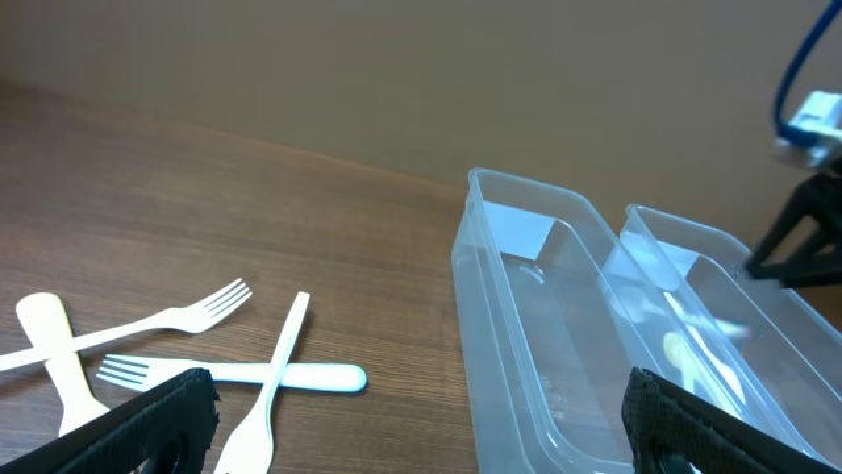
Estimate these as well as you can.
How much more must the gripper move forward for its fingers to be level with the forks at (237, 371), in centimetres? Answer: 13.6 cm
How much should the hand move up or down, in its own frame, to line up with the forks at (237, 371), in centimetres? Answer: down 12.5 cm
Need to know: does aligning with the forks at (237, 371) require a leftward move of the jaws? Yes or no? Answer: yes
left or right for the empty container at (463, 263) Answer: right
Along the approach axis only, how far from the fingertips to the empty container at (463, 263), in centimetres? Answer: 28.4 cm
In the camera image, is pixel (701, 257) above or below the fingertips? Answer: above
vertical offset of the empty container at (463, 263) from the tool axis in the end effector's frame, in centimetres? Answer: down 12.9 cm
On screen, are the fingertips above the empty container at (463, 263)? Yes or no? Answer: no
